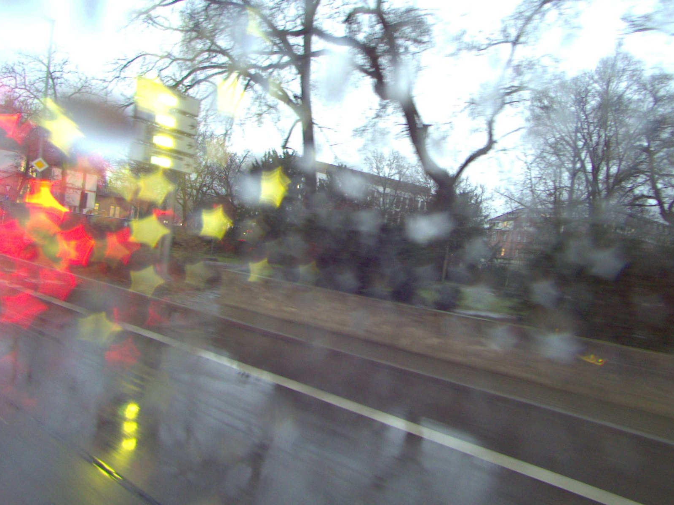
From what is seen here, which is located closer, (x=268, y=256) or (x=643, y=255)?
(x=643, y=255)

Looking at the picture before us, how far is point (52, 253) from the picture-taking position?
15.2 m

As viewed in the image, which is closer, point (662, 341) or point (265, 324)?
point (662, 341)

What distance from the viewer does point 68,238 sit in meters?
14.0

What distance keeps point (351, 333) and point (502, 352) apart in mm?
2737

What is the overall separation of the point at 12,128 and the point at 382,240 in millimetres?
14908

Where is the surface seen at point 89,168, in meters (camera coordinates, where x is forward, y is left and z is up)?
(11.47, 6.49, 2.11)

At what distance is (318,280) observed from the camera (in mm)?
9634

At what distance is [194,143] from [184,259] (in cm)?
431

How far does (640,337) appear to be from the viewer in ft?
21.2

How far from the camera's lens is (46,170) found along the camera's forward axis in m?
16.8

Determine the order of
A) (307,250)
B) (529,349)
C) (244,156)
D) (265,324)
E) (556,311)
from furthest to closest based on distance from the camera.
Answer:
(244,156) → (307,250) → (265,324) → (556,311) → (529,349)

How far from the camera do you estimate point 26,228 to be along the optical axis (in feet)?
54.6

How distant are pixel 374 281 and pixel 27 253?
1378 centimetres

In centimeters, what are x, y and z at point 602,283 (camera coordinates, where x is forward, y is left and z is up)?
(673, -448, -51)

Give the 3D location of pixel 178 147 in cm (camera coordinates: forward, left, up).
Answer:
(1250, 459, 293)

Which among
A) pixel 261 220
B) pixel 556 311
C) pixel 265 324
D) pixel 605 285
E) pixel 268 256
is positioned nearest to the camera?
pixel 605 285

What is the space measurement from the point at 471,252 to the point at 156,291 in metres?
36.5

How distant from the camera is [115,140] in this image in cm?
1164

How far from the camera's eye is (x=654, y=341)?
628 cm

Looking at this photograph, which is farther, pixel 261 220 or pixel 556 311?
pixel 261 220

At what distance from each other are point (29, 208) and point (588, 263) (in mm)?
18795

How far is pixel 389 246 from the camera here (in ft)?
32.2
